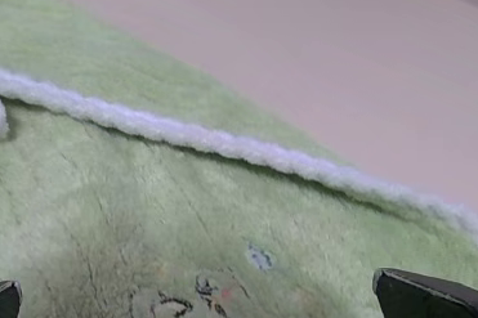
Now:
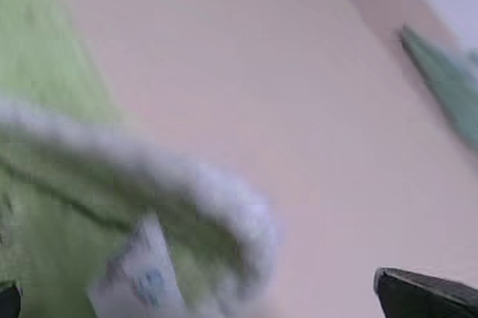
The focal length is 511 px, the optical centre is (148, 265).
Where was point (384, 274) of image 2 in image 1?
on the gripper
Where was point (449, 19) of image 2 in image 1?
out of view
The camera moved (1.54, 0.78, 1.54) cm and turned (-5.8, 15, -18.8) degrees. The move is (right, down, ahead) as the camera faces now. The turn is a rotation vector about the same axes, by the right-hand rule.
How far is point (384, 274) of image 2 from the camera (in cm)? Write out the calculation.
Match in image 1: it moves with the camera, so can't triangulate
Depth by eye: about 10.1 cm
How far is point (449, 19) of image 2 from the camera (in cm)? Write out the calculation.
Match in image 1: out of view, so can't triangulate
Depth by eye: about 50.6 cm
